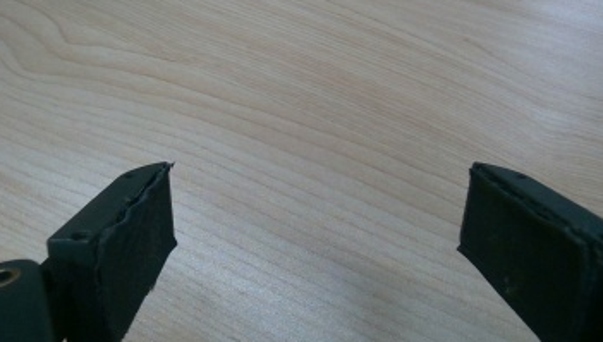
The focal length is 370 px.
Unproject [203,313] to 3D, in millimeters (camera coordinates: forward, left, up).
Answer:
(125, 33, -48)

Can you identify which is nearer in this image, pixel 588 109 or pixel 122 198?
pixel 122 198

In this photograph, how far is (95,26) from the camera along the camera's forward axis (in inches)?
7.54

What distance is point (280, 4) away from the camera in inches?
8.43

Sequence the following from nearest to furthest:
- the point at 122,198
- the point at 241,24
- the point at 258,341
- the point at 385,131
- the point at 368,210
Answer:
the point at 122,198 → the point at 258,341 → the point at 368,210 → the point at 385,131 → the point at 241,24

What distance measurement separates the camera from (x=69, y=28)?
189 mm

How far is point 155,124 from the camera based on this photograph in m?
0.163

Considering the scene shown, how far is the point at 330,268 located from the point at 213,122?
0.081 metres

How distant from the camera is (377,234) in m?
0.146

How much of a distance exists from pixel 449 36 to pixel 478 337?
0.157 metres

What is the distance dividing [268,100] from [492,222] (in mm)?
116

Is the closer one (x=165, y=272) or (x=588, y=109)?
(x=165, y=272)

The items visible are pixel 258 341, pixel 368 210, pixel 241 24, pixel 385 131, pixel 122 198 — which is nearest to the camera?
pixel 122 198

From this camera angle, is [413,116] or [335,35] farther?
[335,35]

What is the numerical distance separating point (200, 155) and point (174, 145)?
1.3 centimetres

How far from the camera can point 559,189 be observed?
6.45 inches

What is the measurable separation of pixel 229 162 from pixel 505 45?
169 mm

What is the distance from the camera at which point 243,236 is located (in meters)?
0.140

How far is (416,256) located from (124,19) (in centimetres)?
18.9

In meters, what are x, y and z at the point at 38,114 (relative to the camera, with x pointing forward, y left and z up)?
(0.160, 0.118, 0.025)

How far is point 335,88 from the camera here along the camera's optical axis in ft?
0.600

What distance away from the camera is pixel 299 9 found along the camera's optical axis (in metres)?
0.213

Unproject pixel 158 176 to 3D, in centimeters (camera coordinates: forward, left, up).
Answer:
(8.3, 3.2, -0.1)
